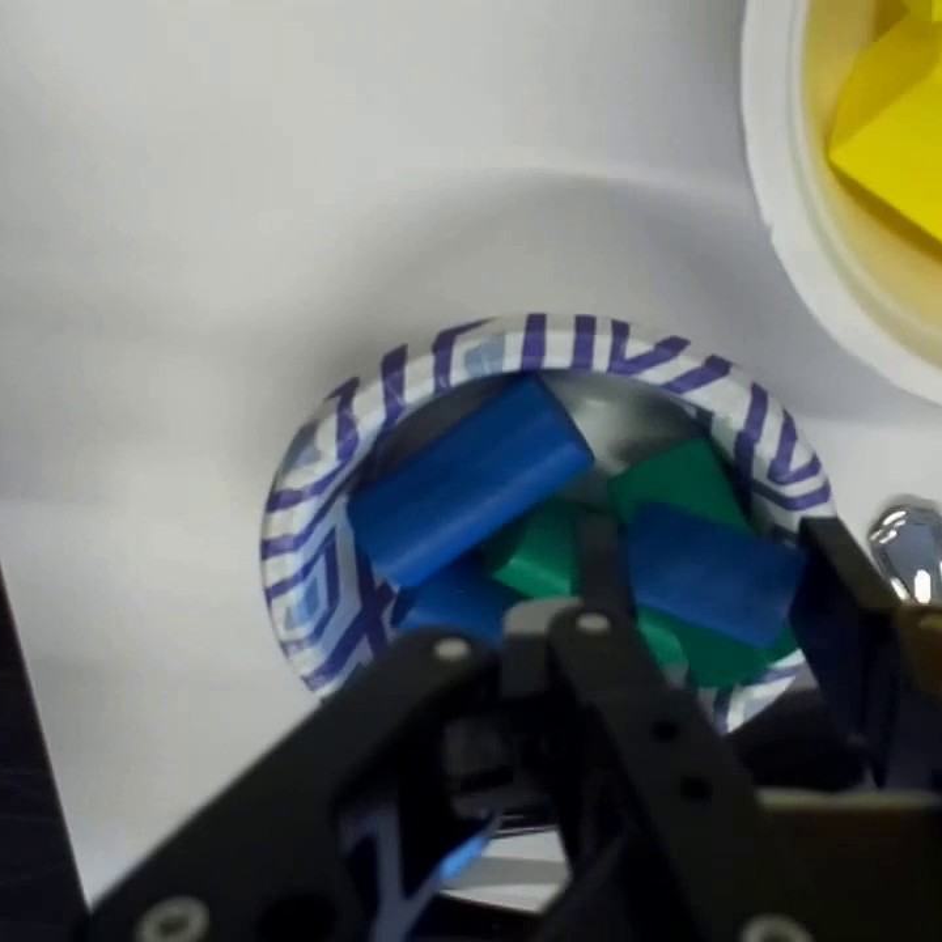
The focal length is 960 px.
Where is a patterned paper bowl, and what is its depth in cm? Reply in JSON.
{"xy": [295, 577], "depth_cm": 21.1}
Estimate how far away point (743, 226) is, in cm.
23.5
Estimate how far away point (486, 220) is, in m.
0.235
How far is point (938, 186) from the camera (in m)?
0.189
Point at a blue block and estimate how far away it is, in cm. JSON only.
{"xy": [713, 577], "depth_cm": 17.1}
